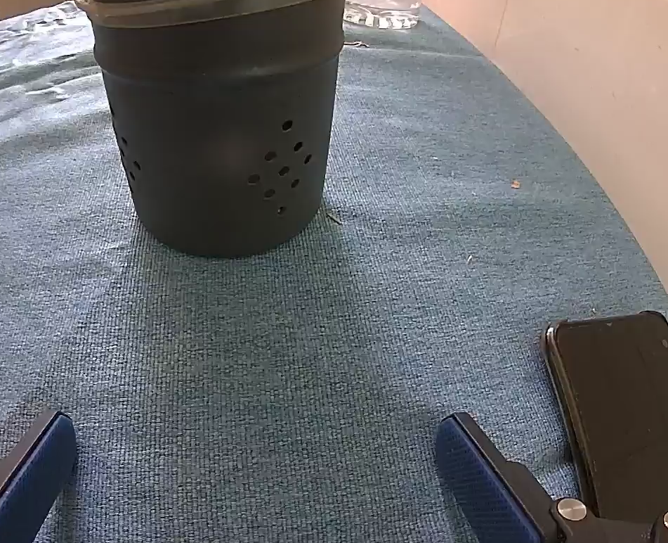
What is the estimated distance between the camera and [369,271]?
0.499ft

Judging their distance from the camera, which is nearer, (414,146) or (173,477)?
(173,477)

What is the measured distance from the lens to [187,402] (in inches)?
4.42

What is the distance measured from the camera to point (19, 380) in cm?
10.4

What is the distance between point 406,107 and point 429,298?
13.1cm

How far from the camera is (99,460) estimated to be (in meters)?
0.10

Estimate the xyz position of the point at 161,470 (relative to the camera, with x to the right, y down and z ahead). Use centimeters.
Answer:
(-4.4, 5.3, 9.9)

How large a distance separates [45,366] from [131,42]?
0.10 m

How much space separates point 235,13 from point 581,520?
12.7cm

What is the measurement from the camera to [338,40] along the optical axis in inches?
4.31

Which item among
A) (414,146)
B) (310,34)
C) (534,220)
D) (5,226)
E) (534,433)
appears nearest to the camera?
(310,34)

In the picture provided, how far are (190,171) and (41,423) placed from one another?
0.08 meters

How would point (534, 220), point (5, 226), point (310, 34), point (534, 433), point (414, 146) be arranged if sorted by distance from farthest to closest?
point (414, 146)
point (534, 220)
point (5, 226)
point (534, 433)
point (310, 34)

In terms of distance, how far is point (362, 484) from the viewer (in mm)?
105

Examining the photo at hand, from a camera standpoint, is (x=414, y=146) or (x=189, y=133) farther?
(x=414, y=146)

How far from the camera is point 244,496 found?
98mm

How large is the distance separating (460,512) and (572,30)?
16.88 inches

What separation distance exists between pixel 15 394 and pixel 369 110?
20.9 cm

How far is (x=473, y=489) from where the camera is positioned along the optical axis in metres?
0.09

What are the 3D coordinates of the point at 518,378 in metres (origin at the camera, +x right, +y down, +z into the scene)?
(0.063, 0.034, 0.133)

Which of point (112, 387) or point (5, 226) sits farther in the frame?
point (5, 226)

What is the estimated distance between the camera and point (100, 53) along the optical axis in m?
0.09

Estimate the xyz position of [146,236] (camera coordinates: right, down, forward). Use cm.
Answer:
(-6.9, -1.3, 14.8)
